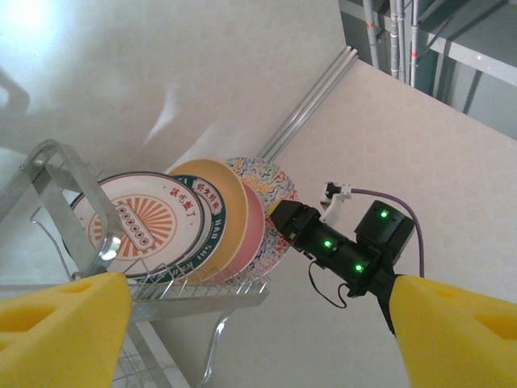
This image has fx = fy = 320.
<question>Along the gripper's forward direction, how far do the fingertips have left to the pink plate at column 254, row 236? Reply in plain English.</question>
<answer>Estimated 13.8 inches.</answer>
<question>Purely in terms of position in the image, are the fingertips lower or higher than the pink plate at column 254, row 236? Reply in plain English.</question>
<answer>The fingertips are lower in the image.</answer>
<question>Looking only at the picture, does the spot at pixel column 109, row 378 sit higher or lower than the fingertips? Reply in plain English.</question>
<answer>The spot at pixel column 109, row 378 is lower in the picture.</answer>
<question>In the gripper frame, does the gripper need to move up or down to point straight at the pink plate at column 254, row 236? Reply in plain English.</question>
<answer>Move the gripper down.</answer>
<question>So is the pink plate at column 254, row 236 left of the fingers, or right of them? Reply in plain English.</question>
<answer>From what I can see, left.</answer>
